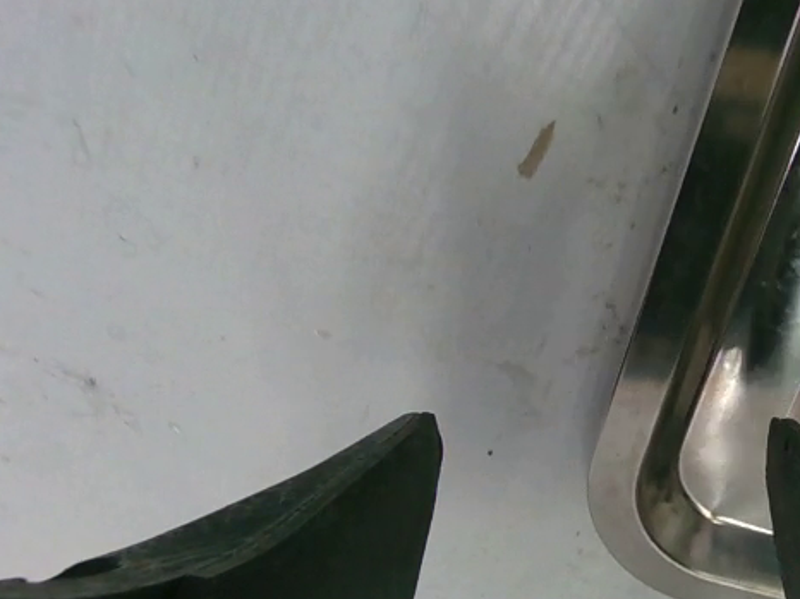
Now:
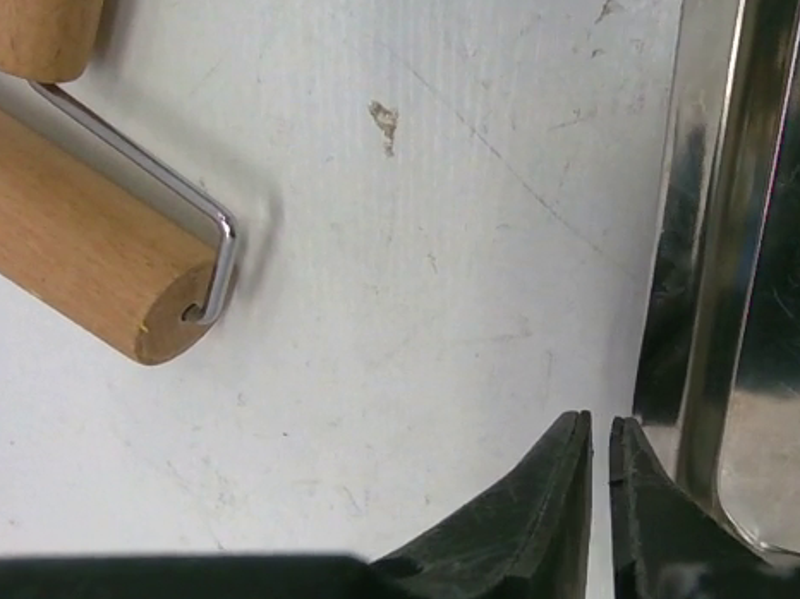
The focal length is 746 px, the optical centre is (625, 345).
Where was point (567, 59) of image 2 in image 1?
out of view
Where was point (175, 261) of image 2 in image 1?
out of view
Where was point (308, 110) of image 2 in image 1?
out of view
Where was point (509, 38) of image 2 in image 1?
out of view
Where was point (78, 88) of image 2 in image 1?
out of view
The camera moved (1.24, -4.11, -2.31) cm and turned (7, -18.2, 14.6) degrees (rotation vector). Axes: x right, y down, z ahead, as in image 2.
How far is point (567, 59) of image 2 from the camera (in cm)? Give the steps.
Same point in image 1: out of view, so can't triangulate
Depth ≈ 14.5 cm
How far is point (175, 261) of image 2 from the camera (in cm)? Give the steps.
Same point in image 1: out of view, so can't triangulate
Depth ≈ 16.3 cm
